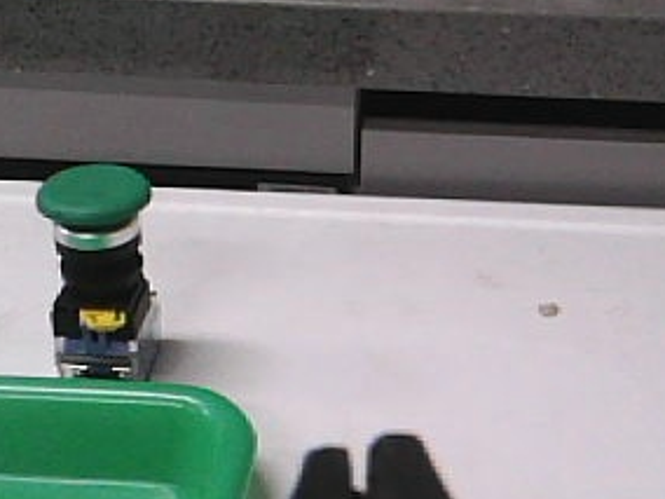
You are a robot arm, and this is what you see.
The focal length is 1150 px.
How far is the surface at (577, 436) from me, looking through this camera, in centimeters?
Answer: The surface at (577, 436) sits 40.2 centimeters from the camera.
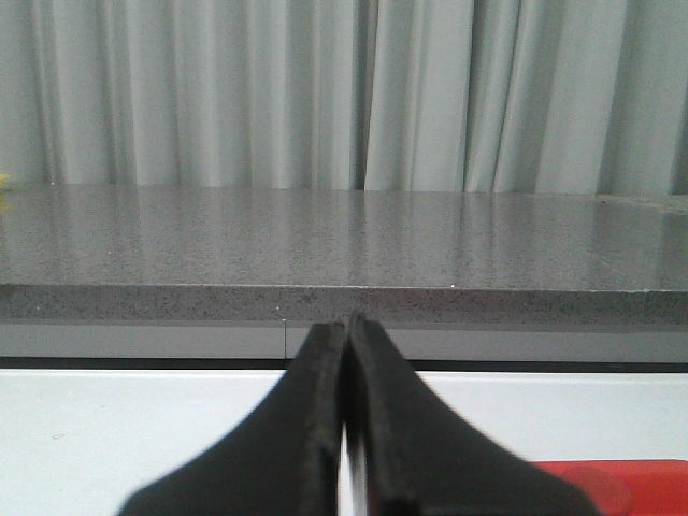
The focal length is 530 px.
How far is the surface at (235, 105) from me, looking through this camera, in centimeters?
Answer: The surface at (235, 105) sits 109.3 centimeters from the camera.
